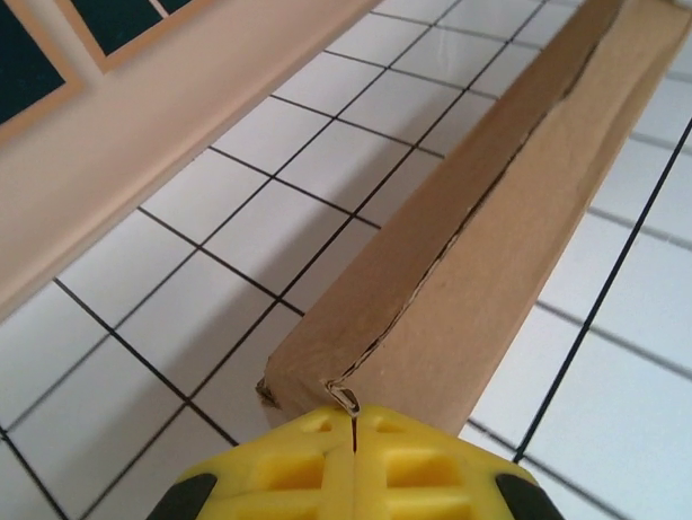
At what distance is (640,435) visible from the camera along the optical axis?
258 millimetres

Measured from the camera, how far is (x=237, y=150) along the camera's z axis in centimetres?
47.1

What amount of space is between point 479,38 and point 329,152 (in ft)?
0.791

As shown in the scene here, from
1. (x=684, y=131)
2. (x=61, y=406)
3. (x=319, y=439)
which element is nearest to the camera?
(x=319, y=439)

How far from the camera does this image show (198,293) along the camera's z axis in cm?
37.0

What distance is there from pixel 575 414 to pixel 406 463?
0.807 feet

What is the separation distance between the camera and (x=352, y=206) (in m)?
0.399

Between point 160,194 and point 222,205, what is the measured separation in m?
0.075

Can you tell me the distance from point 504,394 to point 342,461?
246 millimetres

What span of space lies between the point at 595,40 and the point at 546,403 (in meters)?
0.206

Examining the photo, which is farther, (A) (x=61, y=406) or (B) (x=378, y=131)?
(B) (x=378, y=131)

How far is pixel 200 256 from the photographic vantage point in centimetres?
39.3

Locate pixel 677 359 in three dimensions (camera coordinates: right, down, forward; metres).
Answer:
(0.210, 0.063, 0.279)

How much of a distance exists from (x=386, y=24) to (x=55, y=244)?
0.463 metres

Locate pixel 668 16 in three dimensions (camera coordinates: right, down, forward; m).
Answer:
(0.167, -0.126, 0.231)

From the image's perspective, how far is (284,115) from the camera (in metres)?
0.493

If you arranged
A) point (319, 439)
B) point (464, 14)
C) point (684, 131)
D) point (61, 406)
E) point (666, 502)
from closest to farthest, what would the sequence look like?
point (319, 439) → point (666, 502) → point (61, 406) → point (684, 131) → point (464, 14)

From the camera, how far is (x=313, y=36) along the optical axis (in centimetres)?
58.2

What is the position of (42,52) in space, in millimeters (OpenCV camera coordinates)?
(-249, -170, 363)

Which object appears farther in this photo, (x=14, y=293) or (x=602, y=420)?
(x=14, y=293)

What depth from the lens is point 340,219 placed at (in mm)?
393

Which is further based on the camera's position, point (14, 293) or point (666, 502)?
point (14, 293)

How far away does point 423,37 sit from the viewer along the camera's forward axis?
0.541 metres
